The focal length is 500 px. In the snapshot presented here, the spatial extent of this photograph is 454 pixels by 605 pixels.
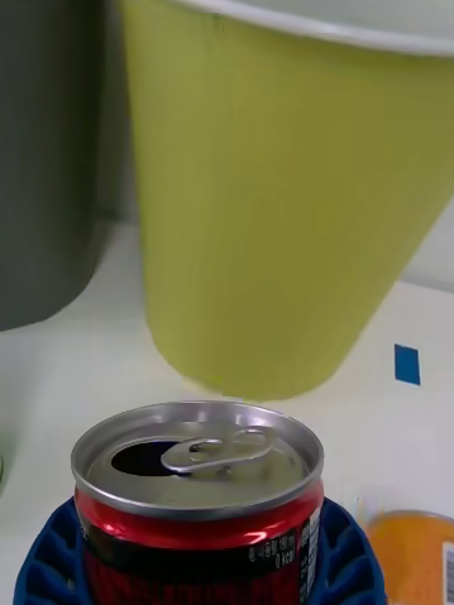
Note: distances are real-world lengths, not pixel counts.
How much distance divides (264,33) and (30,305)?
9.73 inches

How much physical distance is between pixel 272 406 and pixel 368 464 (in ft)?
0.233

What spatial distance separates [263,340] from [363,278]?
0.219 feet

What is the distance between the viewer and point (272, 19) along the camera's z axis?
16.3 centimetres

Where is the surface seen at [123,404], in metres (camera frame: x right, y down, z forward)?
(-0.068, 0.067, 0.317)

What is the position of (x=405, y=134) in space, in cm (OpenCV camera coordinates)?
(6.8, -6.4, 19.6)

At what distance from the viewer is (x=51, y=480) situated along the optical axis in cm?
27.1

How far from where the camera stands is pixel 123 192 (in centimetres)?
43.1

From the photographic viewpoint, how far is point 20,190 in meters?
0.277

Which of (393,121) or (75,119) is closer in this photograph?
(393,121)

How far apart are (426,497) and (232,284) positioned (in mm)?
180

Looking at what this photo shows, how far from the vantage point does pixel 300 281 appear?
0.258 metres

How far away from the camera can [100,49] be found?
0.285m

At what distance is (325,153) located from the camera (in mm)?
200

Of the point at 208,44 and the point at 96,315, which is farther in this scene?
the point at 96,315

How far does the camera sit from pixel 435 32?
295 millimetres

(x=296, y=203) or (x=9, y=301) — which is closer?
(x=296, y=203)

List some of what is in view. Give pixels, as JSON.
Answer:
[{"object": "red can", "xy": [196, 524]}]
